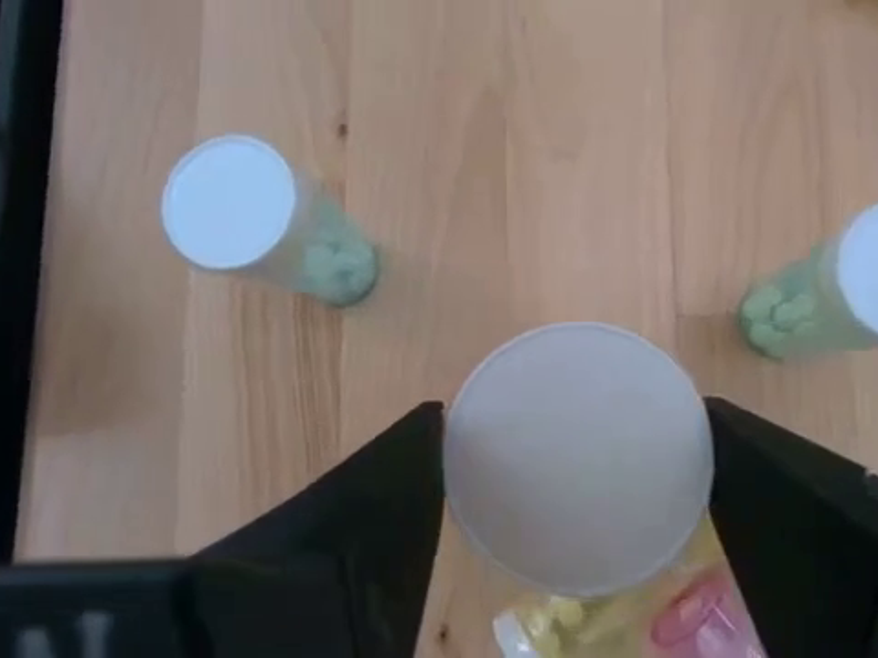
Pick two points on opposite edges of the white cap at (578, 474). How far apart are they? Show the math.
Real size ≈ 4.4 cm
Edges: (578, 324), (578, 594)
Size in the image = 594 − 324 = 270 px
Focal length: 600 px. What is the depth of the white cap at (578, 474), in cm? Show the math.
Depth = focal length × real size ÷ size in the image = 600 × 4.4 ÷ 270 = 9.8 cm
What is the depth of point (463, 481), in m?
0.10
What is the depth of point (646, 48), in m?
0.17
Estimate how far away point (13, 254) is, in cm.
17.5
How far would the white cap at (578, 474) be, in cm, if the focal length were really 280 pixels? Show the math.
Depth = focal length × real size ÷ size in the image = 280 × 4.4 ÷ 270 = 4.6 cm
